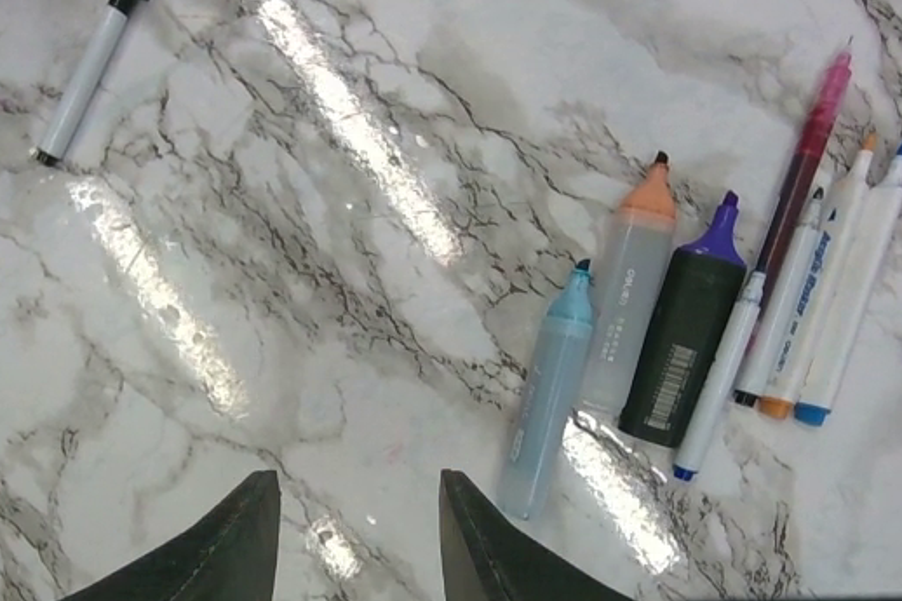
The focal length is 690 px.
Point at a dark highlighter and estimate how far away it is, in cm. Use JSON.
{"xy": [704, 279], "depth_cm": 25.5}
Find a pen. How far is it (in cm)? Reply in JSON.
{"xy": [887, 197], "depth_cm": 25.2}
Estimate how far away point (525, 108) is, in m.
0.275
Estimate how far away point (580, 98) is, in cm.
27.2
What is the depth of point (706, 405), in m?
0.260
